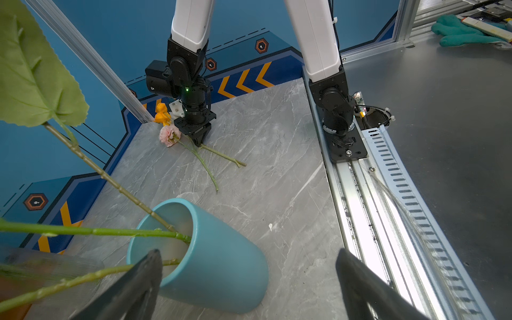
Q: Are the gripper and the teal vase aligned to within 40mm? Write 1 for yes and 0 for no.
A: 0
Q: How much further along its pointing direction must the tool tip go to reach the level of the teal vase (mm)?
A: 47mm.
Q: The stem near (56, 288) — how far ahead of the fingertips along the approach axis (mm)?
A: 5mm.
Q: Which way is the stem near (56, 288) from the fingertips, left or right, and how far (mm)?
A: Left by 120mm.
